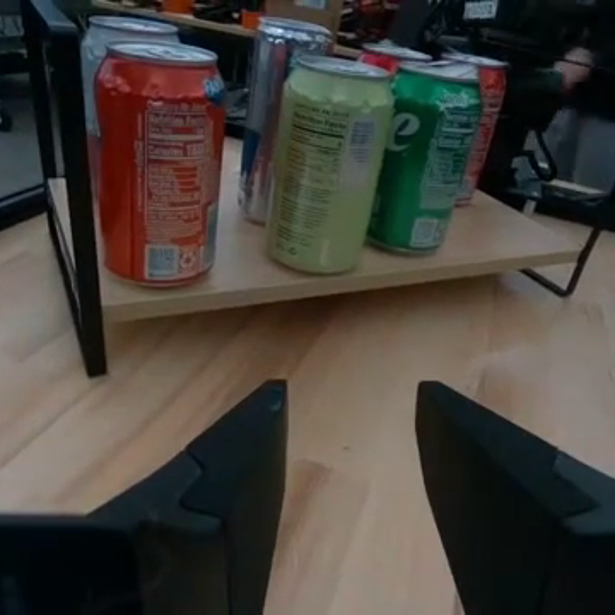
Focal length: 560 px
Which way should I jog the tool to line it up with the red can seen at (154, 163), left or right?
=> Left, no doubt.
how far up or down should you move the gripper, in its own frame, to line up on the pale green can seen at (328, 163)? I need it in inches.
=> It's 1.1 in up.
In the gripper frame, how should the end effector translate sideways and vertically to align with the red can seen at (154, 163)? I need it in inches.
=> You'd move 3.3 in left and 1.3 in up.
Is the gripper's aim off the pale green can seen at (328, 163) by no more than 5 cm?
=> Yes.
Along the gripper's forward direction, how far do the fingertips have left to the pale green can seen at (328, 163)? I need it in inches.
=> About 8.9 in, forward only.
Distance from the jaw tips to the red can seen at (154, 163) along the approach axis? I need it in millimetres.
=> Something like 180 mm.
